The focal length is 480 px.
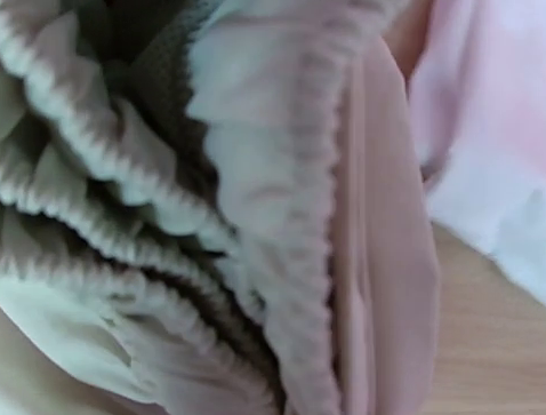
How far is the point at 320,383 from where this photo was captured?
0.199 ft

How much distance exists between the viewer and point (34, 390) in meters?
0.12

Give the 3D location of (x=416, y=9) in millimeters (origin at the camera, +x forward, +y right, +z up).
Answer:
(259, 82, 119)

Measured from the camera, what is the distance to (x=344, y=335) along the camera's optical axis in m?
0.07

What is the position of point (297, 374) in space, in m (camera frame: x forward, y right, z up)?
(0.061, 0.003, -0.022)

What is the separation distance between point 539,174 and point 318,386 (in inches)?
7.79

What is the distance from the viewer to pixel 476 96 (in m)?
0.21

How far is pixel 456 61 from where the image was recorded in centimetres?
22.5

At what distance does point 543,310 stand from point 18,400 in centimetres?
31.1

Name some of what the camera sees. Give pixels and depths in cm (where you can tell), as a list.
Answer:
- beige garment (112, 167)
- shirt (534, 178): 20.8 cm

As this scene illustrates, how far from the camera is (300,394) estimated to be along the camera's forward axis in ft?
0.20

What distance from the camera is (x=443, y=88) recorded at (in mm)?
221

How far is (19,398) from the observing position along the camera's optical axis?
0.12m

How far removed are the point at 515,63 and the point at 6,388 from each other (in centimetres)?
27.7

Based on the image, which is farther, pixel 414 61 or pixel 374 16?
pixel 414 61
